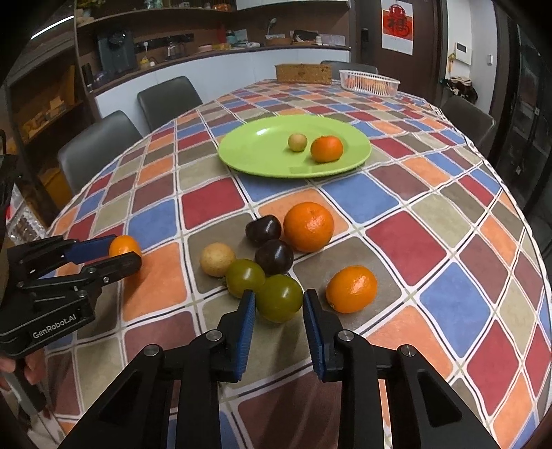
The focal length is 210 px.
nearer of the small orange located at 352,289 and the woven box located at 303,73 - the small orange
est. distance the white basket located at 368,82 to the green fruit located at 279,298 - 87 cm
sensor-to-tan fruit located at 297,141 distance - 27 cm
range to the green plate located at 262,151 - 29 cm
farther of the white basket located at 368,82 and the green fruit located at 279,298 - the white basket
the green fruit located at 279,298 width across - 3 cm
